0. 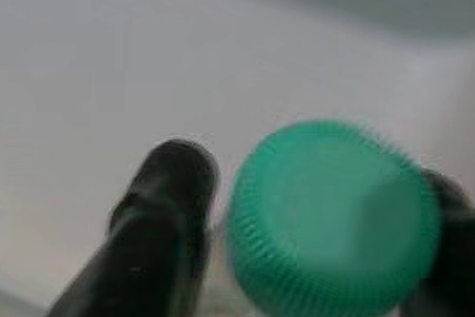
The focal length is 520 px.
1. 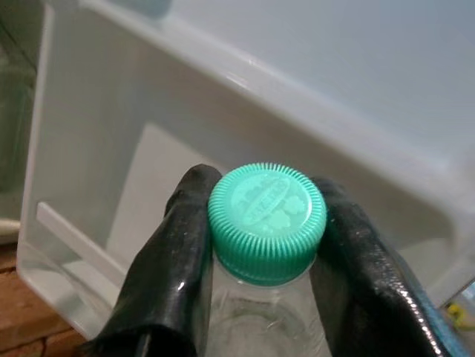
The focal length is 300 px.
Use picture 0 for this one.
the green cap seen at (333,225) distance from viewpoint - 75 mm
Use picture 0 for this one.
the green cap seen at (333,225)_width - 31 mm
